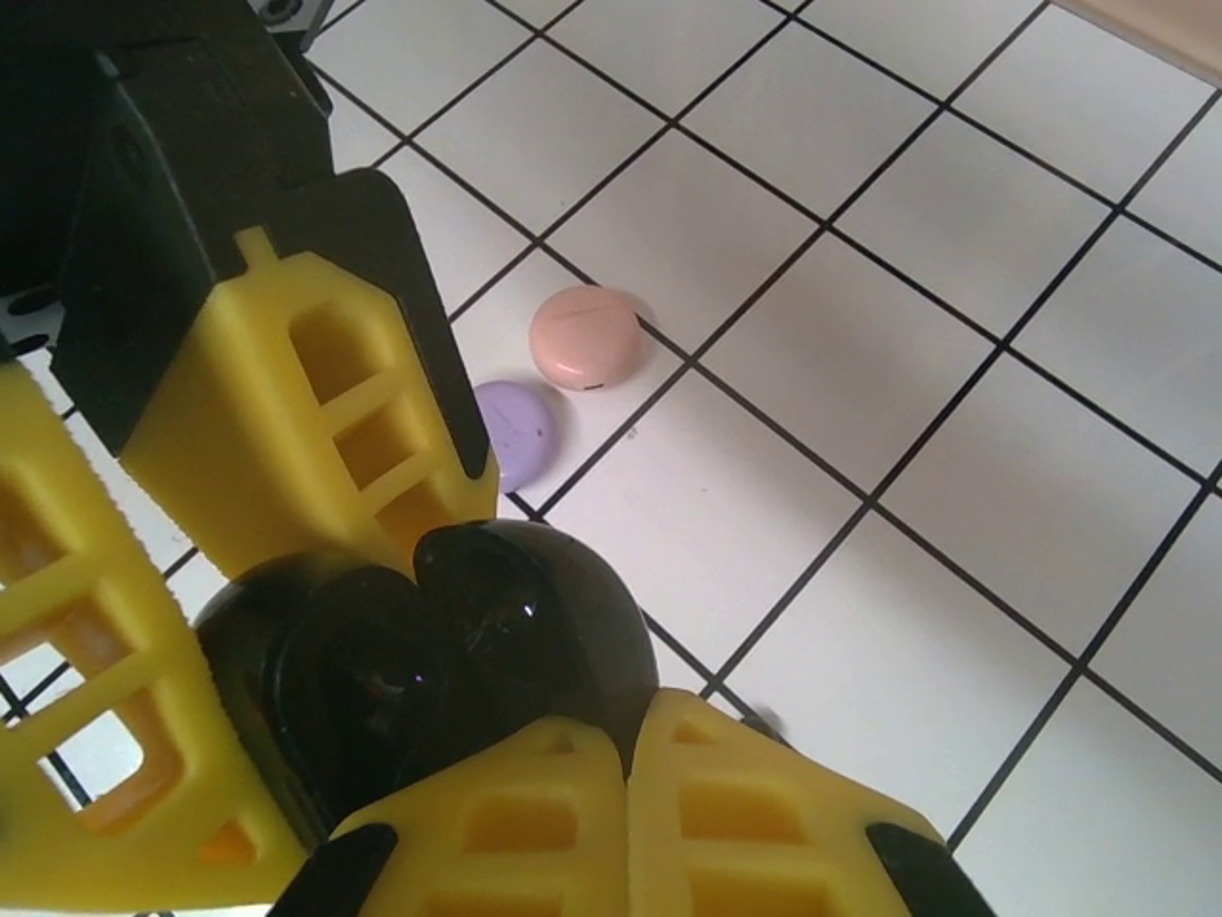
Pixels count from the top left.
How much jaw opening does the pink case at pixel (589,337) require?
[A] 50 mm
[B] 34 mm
[A]
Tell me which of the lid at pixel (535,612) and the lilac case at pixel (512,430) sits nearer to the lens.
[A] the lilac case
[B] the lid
[B]
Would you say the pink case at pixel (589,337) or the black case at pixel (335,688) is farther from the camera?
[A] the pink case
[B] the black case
[A]
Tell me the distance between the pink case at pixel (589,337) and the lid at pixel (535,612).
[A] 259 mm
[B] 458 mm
[A]
